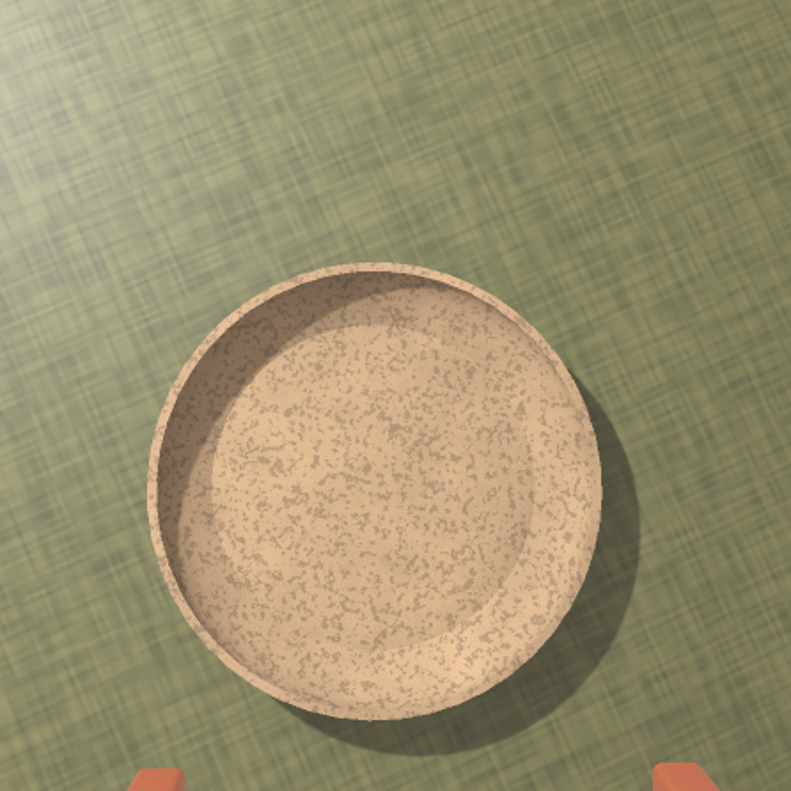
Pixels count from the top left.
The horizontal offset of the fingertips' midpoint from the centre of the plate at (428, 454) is 0.05 m.
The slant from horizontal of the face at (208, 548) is 31°.
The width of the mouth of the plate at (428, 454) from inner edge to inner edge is 0.20 m.
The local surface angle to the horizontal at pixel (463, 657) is 37°.
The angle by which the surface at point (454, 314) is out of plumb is 52°.
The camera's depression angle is 84°.
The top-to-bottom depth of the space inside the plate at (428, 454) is 0.02 m.
